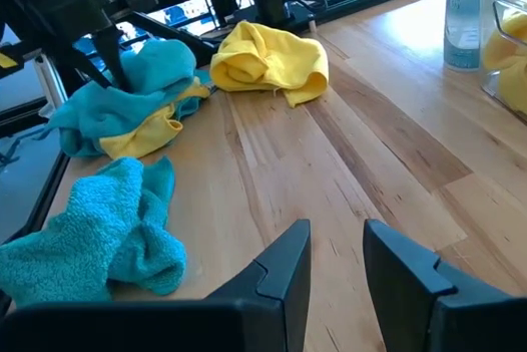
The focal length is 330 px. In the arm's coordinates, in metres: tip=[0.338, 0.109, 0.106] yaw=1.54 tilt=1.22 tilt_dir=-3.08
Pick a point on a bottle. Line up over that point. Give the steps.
Bottle: at (461, 49)
Spot straight below the gripper: below the image
Error right in the image ~ 0.145 m
Error up in the image ~ 0.305 m
Image right, in the arm's axes = (cos(yaw), sin(yaw)) = (cos(1.54), sin(1.54)) = (0.031, 1.000)
Image up, in the arm's axes = (-sin(yaw), cos(yaw)) = (-1.000, 0.031)
Move = error right * image right + error up * image up = 0.145 * (0.031, 1.000) + 0.305 * (-1.000, 0.031) = (-0.301, 0.154) m
Goal = tip + move = (0.338, 0.109) + (-0.301, 0.154) = (0.037, 0.263) m
Distance to move = sqrt((-0.301)**2 + 0.154**2) = 0.338 m
Already lined up (within 0.02 m)? 0.338 >= 0.02, so no
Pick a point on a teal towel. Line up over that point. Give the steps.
Teal towel: at (102, 112)
Spot straight below the gripper: below the image
Error right in the image ~ -0.265 m
Error up in the image ~ 0.253 m
Image right, in the arm's axes = (cos(yaw), sin(yaw)) = (cos(1.54), sin(1.54)) = (0.031, 1.000)
Image up, in the arm's axes = (-sin(yaw), cos(yaw)) = (-1.000, 0.031)
Move = error right * image right + error up * image up = -0.265 * (0.031, 1.000) + 0.253 * (-1.000, 0.031) = (-0.261, -0.257) m
Goal = tip + move = (0.338, 0.109) + (-0.261, -0.257) = (0.077, -0.148) m
Distance to move = sqrt((-0.261)**2 + (-0.257)**2) = 0.366 m
Already lined up (within 0.02 m)? 0.366 >= 0.02, so no
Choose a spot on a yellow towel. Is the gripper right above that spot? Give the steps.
Yellow towel: at (266, 60)
Spot straight below the gripper: below the image
Error right in the image ~ -0.095 m
Error up in the image ~ 0.378 m
Image right, in the arm's axes = (cos(yaw), sin(yaw)) = (cos(1.54), sin(1.54)) = (0.031, 1.000)
Image up, in the arm's axes = (-sin(yaw), cos(yaw)) = (-1.000, 0.031)
Move = error right * image right + error up * image up = -0.095 * (0.031, 1.000) + 0.378 * (-1.000, 0.031) = (-0.381, -0.083) m
Goal = tip + move = (0.338, 0.109) + (-0.381, -0.083) = (-0.043, 0.026) m
Distance to move = sqrt((-0.381)**2 + (-0.083)**2) = 0.390 m
Lined up (within 0.02 m)? 0.390 >= 0.02, so no
